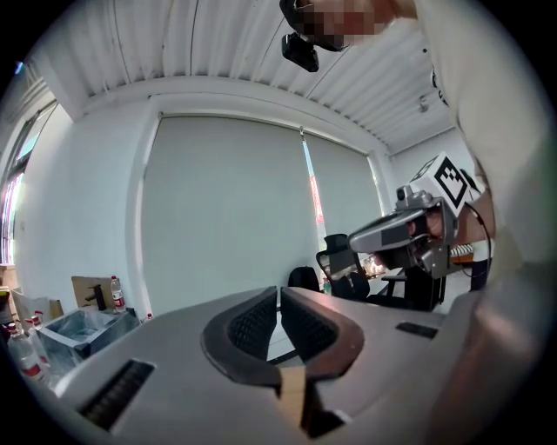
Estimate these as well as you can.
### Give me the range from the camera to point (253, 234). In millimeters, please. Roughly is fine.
1230 millimetres

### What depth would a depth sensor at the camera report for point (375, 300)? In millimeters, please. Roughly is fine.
1017 millimetres

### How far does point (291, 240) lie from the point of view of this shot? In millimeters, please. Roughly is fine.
1380 millimetres

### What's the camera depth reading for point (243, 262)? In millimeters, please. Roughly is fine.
1150 millimetres

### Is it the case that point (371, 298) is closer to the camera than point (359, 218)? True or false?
true

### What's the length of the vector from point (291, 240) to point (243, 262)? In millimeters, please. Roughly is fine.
541 millimetres

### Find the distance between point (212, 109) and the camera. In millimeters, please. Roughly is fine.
1168 millimetres

